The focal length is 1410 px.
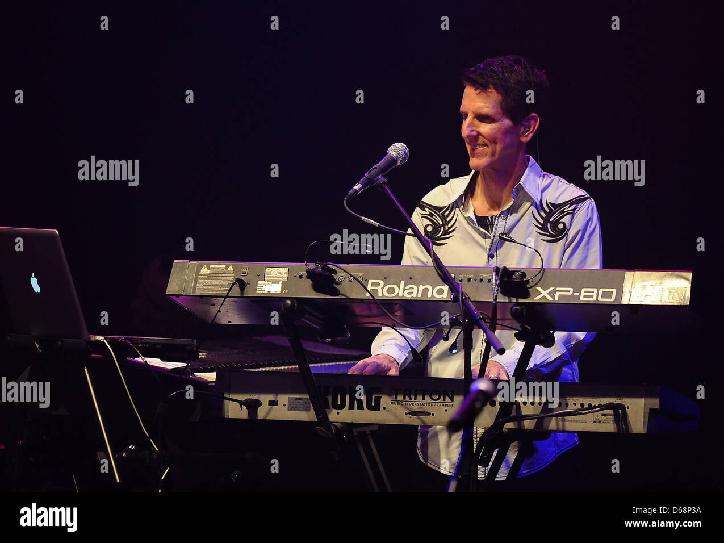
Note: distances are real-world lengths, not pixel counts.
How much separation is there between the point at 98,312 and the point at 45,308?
3.65 metres

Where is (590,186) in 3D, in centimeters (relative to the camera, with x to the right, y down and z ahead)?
(111, -41, 686)

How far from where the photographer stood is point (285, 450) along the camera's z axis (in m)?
6.00

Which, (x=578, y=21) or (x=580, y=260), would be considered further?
(x=578, y=21)

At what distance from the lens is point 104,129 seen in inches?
336

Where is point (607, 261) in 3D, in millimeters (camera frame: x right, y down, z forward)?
(1174, -48, 6759)

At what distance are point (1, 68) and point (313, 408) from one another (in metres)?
5.06

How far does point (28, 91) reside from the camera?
8568mm

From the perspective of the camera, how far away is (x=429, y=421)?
14.0 ft

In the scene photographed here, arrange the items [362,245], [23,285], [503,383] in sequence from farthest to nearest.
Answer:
1. [362,245]
2. [23,285]
3. [503,383]

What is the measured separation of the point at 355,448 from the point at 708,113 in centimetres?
305

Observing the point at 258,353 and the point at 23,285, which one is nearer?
the point at 23,285

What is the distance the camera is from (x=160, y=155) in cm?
844

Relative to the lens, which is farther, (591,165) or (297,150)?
(297,150)

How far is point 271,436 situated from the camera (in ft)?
19.1

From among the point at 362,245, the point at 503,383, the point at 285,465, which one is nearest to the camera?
the point at 503,383

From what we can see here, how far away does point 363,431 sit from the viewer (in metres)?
4.39

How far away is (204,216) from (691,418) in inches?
185

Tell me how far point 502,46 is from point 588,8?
475mm

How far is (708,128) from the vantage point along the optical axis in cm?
660

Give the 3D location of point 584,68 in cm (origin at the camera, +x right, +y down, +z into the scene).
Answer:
(110, -101, 701)

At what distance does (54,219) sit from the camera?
860 cm

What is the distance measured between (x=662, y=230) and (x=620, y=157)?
1.43 feet
